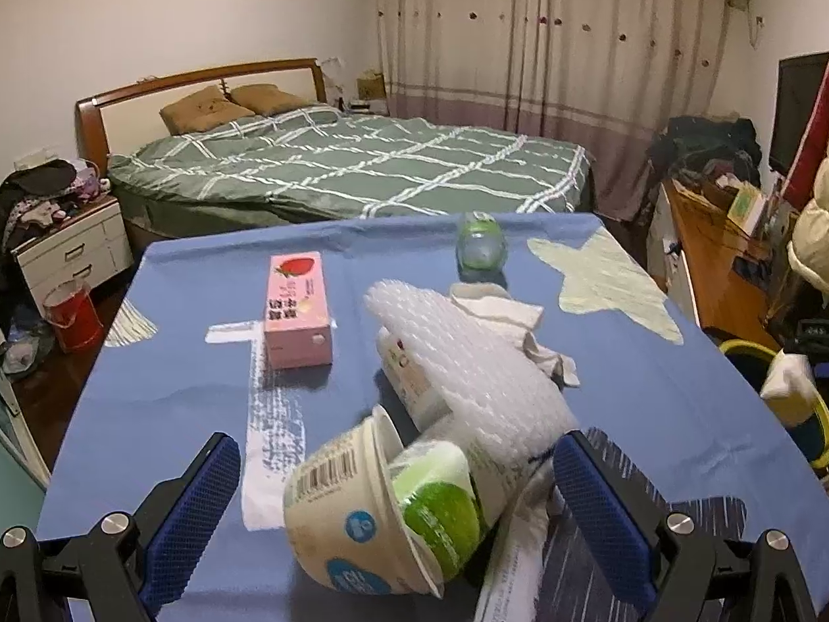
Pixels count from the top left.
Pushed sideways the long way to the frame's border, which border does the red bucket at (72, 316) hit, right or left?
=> right
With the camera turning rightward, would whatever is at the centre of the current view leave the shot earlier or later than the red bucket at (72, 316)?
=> later
